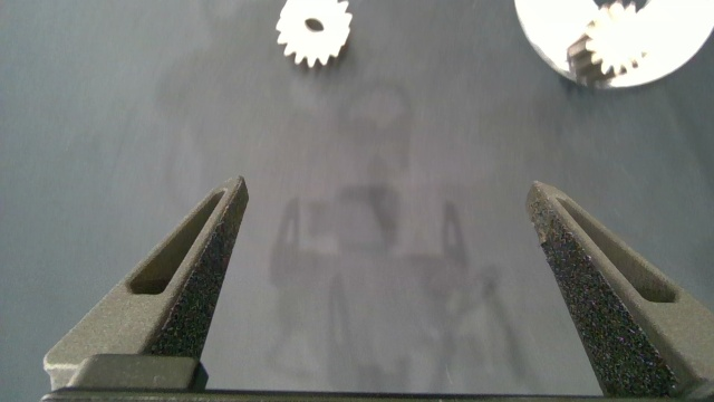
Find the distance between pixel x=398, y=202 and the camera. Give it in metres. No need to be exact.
0.25 m
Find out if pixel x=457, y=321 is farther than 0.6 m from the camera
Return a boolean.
false
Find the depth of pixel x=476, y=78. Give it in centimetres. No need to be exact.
25 cm
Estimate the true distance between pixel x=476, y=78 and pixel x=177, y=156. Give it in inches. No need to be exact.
8 in
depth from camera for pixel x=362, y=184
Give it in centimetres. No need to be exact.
25 cm
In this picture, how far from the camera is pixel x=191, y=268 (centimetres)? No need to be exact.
8 cm
